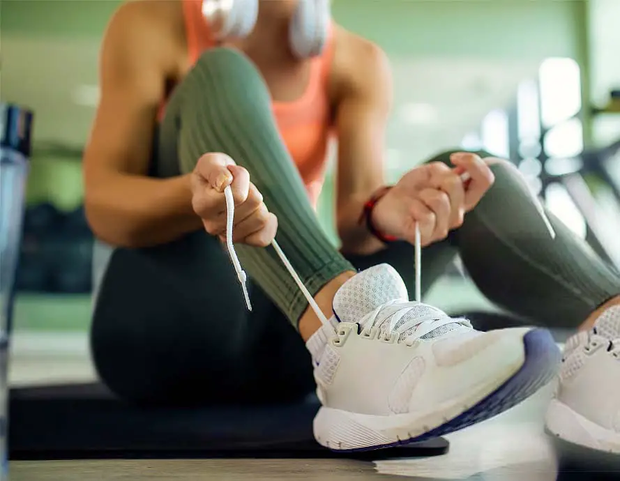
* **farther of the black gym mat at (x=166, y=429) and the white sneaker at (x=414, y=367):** black gym mat
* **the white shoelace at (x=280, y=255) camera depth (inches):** 41
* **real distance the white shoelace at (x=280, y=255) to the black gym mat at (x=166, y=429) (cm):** 29
